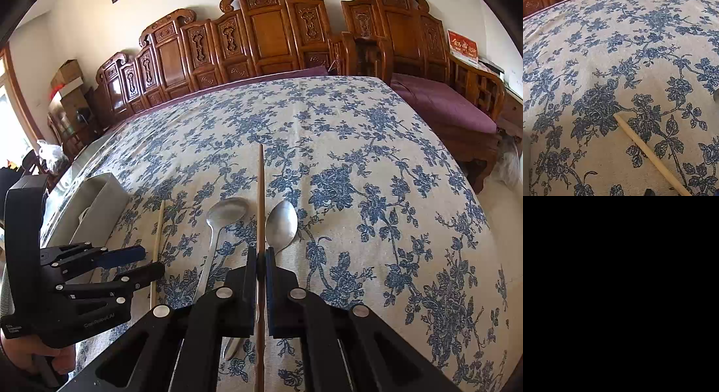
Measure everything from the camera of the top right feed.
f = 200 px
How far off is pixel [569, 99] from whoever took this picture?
20.9 centimetres.
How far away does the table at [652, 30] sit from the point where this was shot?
27.4 centimetres.
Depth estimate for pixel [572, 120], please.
18.7 centimetres.
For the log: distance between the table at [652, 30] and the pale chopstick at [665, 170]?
20.6 centimetres.
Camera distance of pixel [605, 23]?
33.1 centimetres.
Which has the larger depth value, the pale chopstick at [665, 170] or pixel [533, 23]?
Pixel [533, 23].
